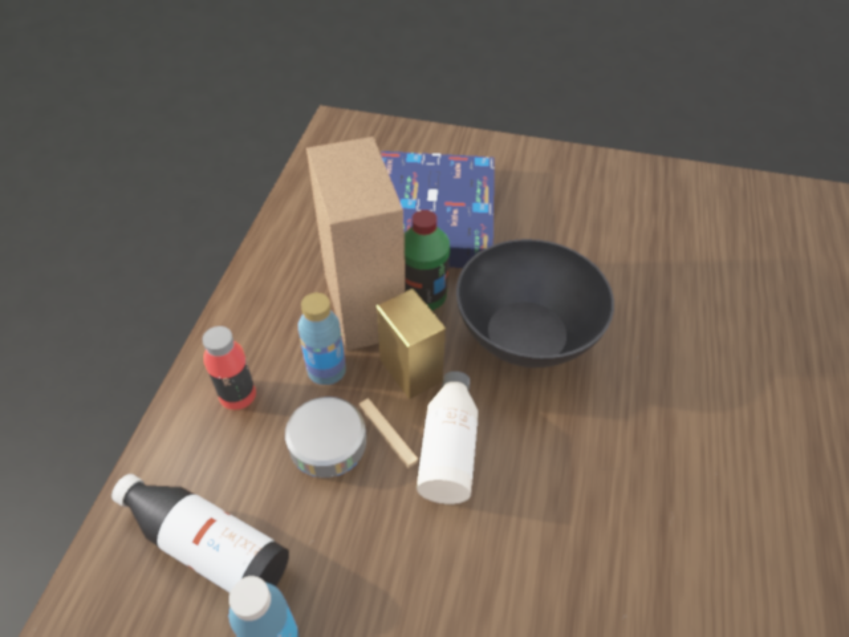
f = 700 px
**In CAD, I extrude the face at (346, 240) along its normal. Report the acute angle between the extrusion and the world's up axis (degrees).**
90°

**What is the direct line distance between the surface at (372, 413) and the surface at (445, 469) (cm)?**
13.1 cm

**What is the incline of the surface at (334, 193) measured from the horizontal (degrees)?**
0°

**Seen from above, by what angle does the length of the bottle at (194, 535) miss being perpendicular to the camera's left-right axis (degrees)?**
62°

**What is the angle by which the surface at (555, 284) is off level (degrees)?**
55°

